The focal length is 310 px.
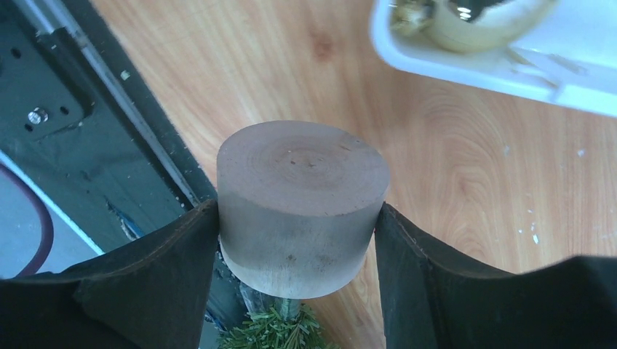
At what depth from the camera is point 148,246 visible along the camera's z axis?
0.091 metres

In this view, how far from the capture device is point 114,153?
0.237 meters

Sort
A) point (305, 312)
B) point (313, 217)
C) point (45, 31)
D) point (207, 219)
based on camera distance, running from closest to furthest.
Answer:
point (313, 217) → point (207, 219) → point (45, 31) → point (305, 312)

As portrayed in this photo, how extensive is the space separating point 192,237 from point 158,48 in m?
0.133

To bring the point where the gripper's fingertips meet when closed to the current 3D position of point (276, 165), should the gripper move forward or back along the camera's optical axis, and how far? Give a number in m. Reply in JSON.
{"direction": "back", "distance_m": 0.029}

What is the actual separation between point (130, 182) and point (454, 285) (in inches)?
10.12

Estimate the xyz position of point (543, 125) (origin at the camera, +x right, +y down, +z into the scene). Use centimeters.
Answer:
(13.5, -2.7, 17.6)

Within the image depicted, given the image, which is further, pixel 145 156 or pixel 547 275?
pixel 145 156

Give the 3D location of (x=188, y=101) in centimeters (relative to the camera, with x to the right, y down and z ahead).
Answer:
(-7.6, -4.7, 20.4)

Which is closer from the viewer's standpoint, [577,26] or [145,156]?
[577,26]

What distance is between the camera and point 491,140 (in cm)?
18.6

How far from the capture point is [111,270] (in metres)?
0.071

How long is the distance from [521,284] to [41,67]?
10.49 inches

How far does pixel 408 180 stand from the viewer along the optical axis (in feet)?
0.690

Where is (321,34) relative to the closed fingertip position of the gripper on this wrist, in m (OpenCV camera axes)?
(0.015, -0.093, 0.019)

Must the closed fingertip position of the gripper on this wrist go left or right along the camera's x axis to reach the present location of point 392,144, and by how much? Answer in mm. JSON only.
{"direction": "right", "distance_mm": 61}

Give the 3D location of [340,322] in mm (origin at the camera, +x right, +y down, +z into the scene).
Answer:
(36, 151, 313)

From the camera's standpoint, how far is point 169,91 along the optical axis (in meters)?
0.202

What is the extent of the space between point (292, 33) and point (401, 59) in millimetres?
80

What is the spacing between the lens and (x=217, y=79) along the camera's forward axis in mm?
192

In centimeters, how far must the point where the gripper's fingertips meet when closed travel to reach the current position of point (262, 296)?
18.9

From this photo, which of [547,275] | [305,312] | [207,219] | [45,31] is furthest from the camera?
[305,312]

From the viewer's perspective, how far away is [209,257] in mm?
130

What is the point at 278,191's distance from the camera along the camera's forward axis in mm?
108

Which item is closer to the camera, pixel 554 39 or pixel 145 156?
pixel 554 39

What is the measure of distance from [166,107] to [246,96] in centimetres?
5.7

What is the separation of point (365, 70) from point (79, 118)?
0.646ft
